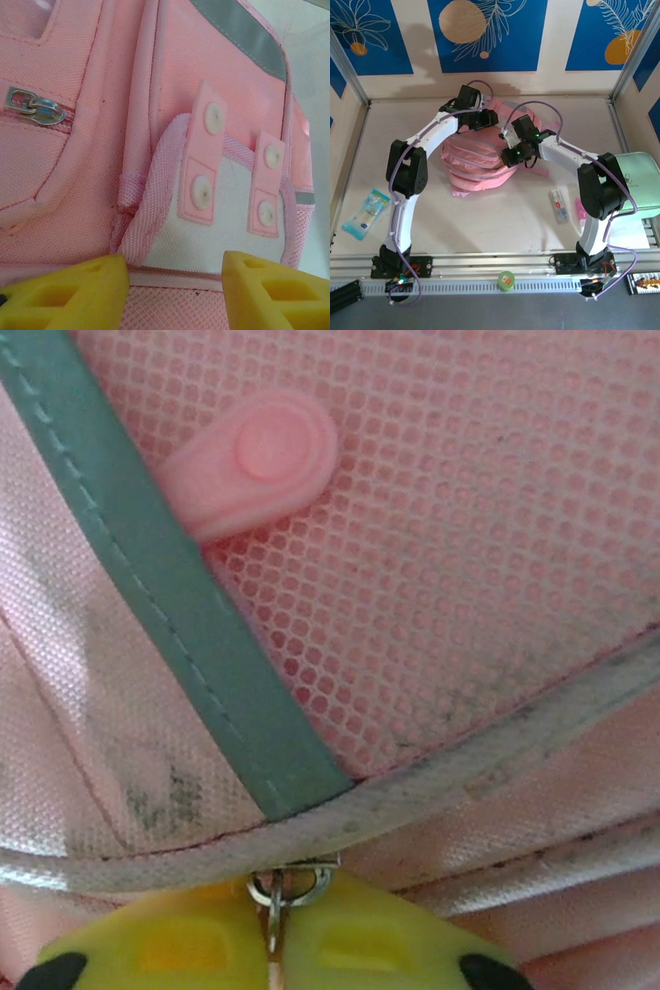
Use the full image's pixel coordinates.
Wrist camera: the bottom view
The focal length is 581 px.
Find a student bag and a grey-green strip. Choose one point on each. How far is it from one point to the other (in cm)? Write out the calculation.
Student bag: pixel (489, 582), depth ≈ 6.3 cm
Grey-green strip: pixel (182, 609), depth ≈ 6.7 cm
Difference across the image ≈ 3.4 cm
Depth difference = 6.7 - 6.3 = 0.4 cm
Total distance = sqrt(difference across the image^2 + depth difference^2) = sqrt(3.4^2 + 0.4^2) = 3.4 cm
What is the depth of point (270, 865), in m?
0.070
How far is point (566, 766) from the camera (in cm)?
7.3
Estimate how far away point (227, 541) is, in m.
0.068
